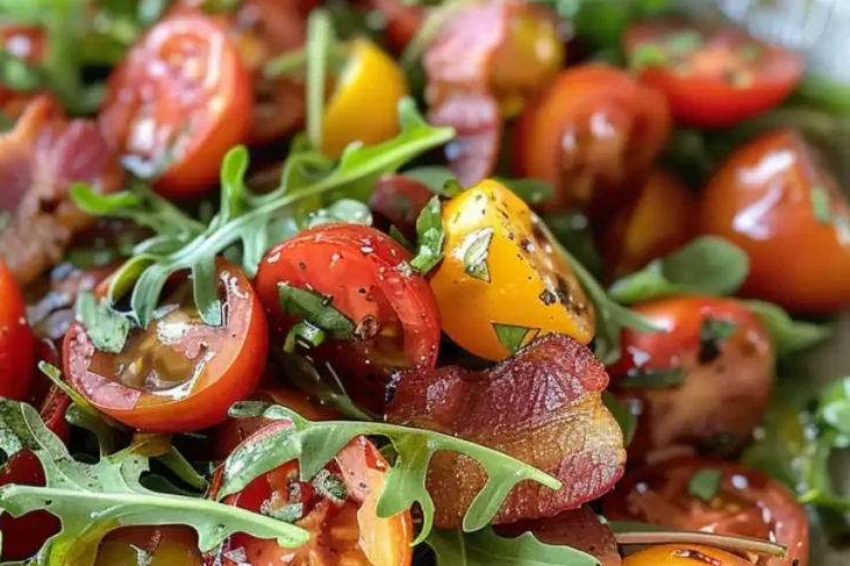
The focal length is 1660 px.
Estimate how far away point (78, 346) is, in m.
0.251
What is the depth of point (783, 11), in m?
0.332
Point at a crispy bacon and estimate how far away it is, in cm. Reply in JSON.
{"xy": [518, 425], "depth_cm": 24.4}
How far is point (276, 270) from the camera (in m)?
0.247
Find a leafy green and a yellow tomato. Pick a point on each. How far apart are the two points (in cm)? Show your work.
Leafy green: pixel (399, 477), depth ≈ 23.0 cm
Yellow tomato: pixel (505, 277), depth ≈ 25.0 cm
Difference across the image ≈ 3.2 cm
Depth difference = 25.0 - 23.0 = 2.0 cm
Straight-line distance = sqrt(difference across the image^2 + depth difference^2) = sqrt(3.2^2 + 2.0^2) = 3.8 cm
